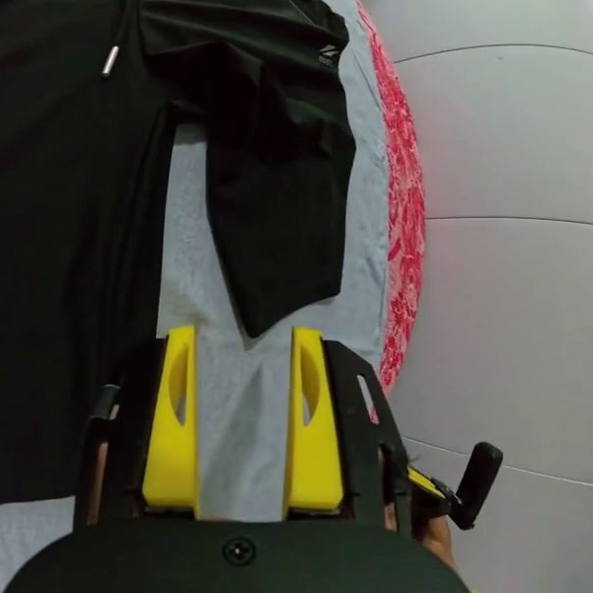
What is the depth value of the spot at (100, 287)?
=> It's roughly 12.3 cm from the lens.
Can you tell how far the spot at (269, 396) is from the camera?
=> Around 23.5 cm.
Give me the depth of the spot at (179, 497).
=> The depth is 5.1 cm.
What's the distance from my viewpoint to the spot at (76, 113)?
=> 10.4 cm from the camera.
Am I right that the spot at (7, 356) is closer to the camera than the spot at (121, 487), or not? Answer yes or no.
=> no
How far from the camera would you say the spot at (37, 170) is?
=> Close to 9.3 cm.
